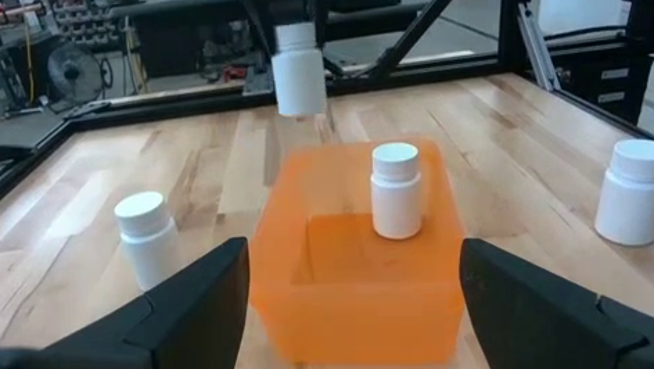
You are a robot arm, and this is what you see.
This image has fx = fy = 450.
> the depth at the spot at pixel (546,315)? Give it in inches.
2.9 in.
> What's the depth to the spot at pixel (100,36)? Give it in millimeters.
3124 mm.
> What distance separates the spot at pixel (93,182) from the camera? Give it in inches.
20.8 in.
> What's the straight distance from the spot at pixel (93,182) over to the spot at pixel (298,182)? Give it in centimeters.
28.9 cm.
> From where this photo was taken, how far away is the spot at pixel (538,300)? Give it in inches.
3.0 in.
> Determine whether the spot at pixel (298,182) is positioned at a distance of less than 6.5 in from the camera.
No.
